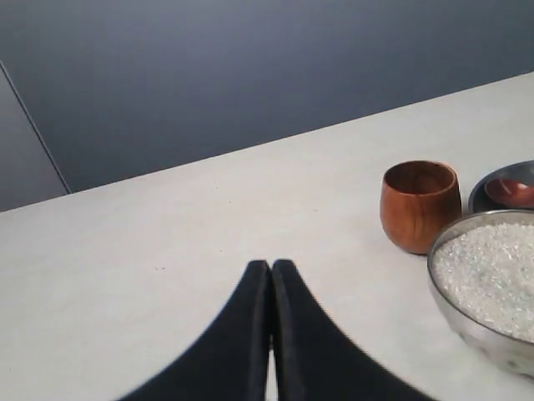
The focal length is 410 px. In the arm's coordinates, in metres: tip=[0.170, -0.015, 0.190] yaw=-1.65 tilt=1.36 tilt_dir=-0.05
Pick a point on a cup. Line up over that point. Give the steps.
Cup: pixel (419, 204)
Spot straight below the gripper: below the image
Error right in the image ~ 0.116 m
Error up in the image ~ 0.218 m
Image right, in the arm's axes = (cos(yaw), sin(yaw)) = (cos(-1.65), sin(-1.65)) = (-0.079, -0.997)
Image up, in the arm's axes = (-sin(yaw), cos(yaw)) = (0.997, -0.079)
Move = error right * image right + error up * image up = 0.116 * (-0.079, -0.997) + 0.218 * (0.997, -0.079) = (0.208, -0.133) m
New position = tip + move = (0.170, -0.015) + (0.208, -0.133) = (0.378, -0.148) m
Distance to move = sqrt(0.208**2 + (-0.133)**2) = 0.247 m
Lined up before moving (within 0.02 m)? 0.247 >= 0.02, so no
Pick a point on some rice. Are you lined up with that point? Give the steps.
Rice: pixel (492, 275)
Spot straight below the gripper: below the image
Error right in the image ~ 0.144 m
Error up in the image ~ 0.139 m
Image right, in the arm's axes = (cos(yaw), sin(yaw)) = (cos(-1.65), sin(-1.65)) = (-0.079, -0.997)
Image up, in the arm's axes = (-sin(yaw), cos(yaw)) = (0.997, -0.079)
Move = error right * image right + error up * image up = 0.144 * (-0.079, -0.997) + 0.139 * (0.997, -0.079) = (0.127, -0.155) m
New position = tip + move = (0.170, -0.015) + (0.127, -0.155) = (0.297, -0.170) m
Distance to move = sqrt(0.127**2 + (-0.155)**2) = 0.200 m
Lined up (within 0.02 m)? 0.200 >= 0.02, so no
